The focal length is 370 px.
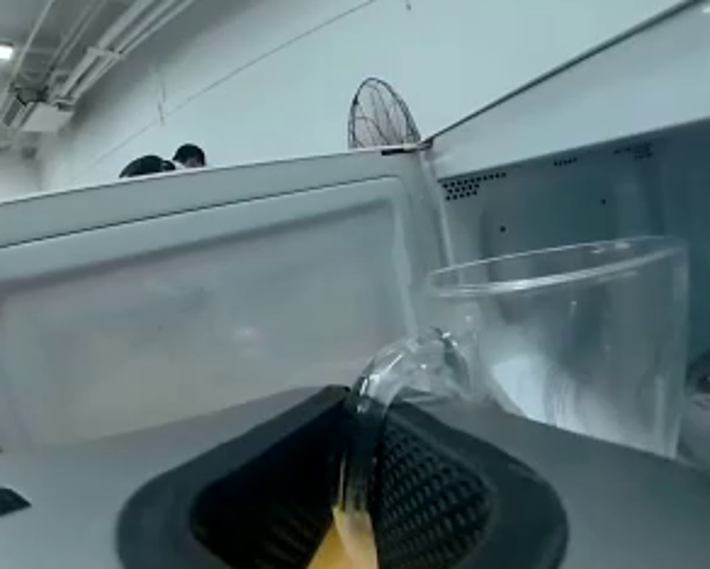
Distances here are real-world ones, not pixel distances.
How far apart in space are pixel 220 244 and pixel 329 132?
2.116 metres

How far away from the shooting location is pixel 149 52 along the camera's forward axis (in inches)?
110.60

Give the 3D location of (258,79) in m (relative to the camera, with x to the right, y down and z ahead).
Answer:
(-0.700, -1.444, 2.300)

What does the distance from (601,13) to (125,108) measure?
4127mm

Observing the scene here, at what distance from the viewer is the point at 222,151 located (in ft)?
8.682

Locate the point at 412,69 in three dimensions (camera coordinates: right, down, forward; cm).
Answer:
(31.9, -116.0, 175.9)

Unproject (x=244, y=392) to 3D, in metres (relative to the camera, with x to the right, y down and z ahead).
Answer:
(-0.068, 0.069, 0.229)

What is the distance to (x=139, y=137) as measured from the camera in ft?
10.209

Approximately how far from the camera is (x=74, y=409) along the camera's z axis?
0.174 metres

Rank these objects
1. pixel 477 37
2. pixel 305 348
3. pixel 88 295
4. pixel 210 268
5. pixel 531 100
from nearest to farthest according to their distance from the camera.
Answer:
1. pixel 531 100
2. pixel 88 295
3. pixel 210 268
4. pixel 305 348
5. pixel 477 37

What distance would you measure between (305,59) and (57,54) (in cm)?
301.0

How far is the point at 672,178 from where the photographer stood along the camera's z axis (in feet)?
1.022

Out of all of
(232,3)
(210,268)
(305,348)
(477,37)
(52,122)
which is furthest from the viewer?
(52,122)

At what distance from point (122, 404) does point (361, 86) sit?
211.2 centimetres

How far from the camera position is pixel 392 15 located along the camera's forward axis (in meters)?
1.723

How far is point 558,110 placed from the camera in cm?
13.0

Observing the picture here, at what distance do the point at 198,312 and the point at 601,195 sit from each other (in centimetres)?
38.0

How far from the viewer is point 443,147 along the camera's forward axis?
24.9cm

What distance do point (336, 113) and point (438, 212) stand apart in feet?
6.688

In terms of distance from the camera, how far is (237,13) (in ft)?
7.327

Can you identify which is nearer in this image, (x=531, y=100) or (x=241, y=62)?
(x=531, y=100)

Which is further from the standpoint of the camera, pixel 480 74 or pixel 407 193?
pixel 480 74

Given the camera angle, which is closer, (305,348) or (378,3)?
(305,348)
